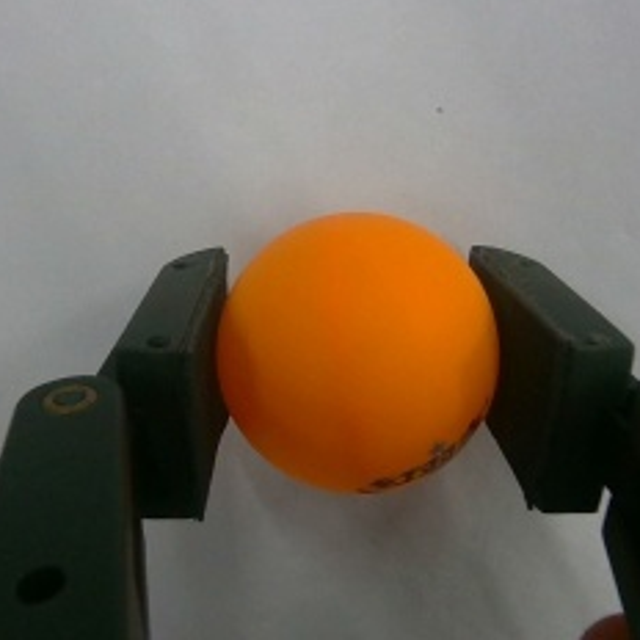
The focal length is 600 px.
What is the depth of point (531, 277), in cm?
8.6
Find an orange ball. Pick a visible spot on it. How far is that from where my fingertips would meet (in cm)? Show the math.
Where the fingertips would meet: pixel (352, 354), depth ≈ 11.2 cm
Orange ball: pixel (360, 351), depth ≈ 7.5 cm
Ahead = object depth - fingertip depth = 7.5 - 11.2 = -3.7 cm
Right of the fingertips ≈ -0.2 cm
Down from the fingertips ≈ -0.3 cm
Total distance = sqrt(ahead^2 + right^2 + down^2) = sqrt((-3.7)^2 + (-0.2)^2 + (-0.3)^2) = 3.7 cm
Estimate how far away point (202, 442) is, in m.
0.080
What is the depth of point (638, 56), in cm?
10.6
